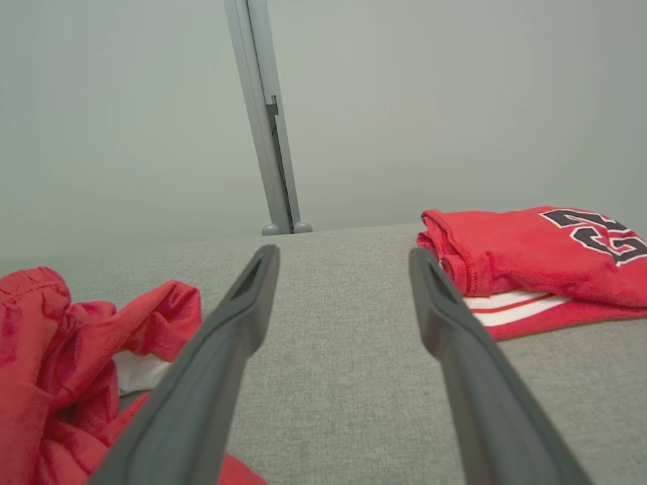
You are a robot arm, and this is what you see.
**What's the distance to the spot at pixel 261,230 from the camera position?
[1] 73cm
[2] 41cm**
1

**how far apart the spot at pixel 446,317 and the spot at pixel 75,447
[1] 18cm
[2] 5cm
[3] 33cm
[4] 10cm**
1

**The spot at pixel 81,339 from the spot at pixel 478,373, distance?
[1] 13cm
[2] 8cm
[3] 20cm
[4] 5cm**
3

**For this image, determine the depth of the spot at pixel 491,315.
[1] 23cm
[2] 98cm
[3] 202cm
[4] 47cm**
1

